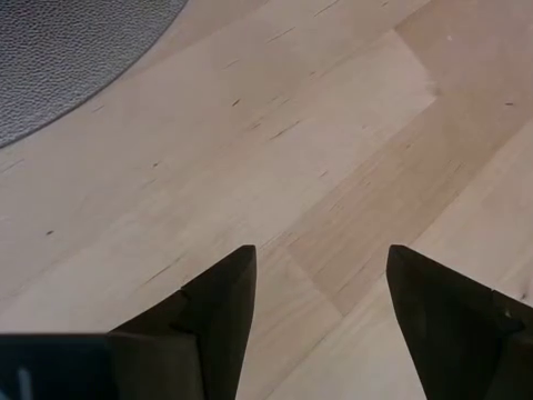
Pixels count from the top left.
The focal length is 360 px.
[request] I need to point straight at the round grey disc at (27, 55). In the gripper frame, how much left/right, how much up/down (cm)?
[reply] left by 11.6 centimeters; up by 6.2 centimeters
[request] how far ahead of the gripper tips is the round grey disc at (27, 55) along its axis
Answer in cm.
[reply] about 6.1 centimeters
